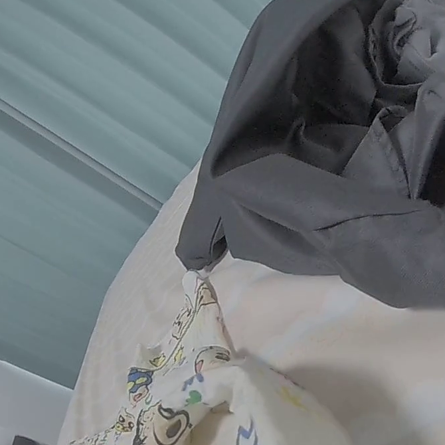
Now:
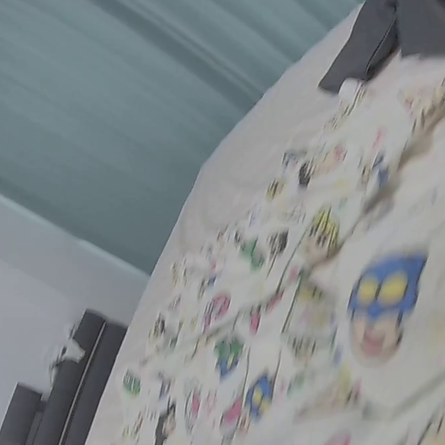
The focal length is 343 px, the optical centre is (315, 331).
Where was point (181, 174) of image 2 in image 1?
[93, 289]
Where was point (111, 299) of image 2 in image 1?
[39, 423]
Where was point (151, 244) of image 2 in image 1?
[74, 358]
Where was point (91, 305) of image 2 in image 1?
[20, 431]
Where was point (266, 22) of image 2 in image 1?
[156, 130]
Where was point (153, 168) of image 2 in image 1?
[64, 285]
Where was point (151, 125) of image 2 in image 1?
[56, 243]
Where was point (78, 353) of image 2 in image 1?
out of view
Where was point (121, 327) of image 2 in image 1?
out of view
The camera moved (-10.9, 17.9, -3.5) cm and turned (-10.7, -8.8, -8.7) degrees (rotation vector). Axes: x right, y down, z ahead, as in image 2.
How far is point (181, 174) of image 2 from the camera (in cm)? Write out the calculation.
Match in image 1: (93, 289)
Lens distortion: too large to triangulate
Estimated depth ≈ 173.3 cm
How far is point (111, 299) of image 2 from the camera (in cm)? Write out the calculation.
Match in image 1: (39, 423)
Lens distortion: too large to triangulate
Estimated depth ≈ 225.1 cm
